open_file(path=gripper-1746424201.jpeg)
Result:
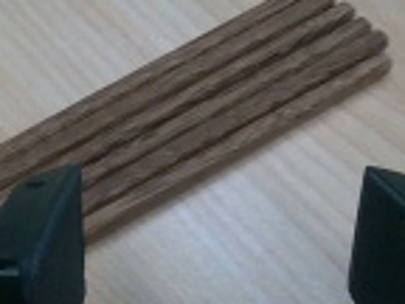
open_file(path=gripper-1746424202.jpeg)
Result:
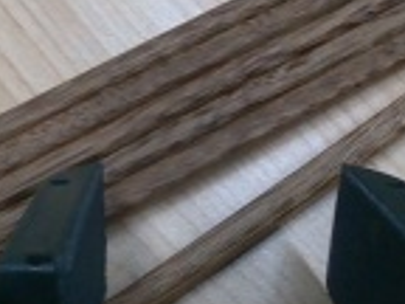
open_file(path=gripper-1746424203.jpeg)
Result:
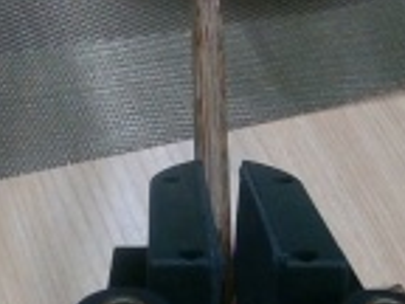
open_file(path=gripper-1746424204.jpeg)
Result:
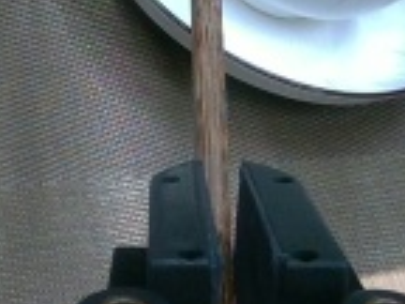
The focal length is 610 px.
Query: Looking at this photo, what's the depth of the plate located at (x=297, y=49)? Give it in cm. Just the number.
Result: 27.7
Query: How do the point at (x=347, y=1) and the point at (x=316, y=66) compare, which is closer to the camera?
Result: point at (x=347, y=1)
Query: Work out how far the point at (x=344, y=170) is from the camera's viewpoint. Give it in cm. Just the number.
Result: 25.7
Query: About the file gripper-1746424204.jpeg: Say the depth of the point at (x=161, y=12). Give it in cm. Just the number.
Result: 22.9
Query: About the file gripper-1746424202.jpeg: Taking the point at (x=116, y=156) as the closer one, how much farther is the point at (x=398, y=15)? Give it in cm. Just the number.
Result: 2.5
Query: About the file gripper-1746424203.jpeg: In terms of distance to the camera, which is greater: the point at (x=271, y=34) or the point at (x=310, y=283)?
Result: point at (x=271, y=34)
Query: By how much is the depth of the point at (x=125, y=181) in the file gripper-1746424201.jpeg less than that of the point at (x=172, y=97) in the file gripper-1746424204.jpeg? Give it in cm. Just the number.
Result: 8.6
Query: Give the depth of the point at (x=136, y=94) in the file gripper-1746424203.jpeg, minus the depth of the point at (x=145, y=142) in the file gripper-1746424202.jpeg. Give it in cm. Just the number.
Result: 10.6
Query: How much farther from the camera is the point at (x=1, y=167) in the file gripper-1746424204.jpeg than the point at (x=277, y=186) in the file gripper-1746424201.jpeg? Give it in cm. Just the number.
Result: 3.2
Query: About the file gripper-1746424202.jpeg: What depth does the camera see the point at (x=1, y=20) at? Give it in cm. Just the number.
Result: 13.4
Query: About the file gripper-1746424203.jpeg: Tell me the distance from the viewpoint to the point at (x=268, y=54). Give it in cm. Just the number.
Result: 25.7
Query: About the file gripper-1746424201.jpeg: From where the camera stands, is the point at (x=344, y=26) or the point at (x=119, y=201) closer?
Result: point at (x=119, y=201)
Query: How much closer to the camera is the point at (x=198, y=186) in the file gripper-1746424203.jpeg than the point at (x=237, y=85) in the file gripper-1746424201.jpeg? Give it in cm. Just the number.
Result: 8.6
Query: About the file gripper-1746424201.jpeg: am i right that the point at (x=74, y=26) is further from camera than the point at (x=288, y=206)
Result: yep
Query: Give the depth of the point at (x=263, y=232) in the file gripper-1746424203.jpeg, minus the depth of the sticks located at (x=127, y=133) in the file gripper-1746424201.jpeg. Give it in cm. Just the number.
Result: -8.2
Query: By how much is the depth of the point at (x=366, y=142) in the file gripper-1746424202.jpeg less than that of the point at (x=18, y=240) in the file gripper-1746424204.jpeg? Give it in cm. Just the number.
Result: 6.2
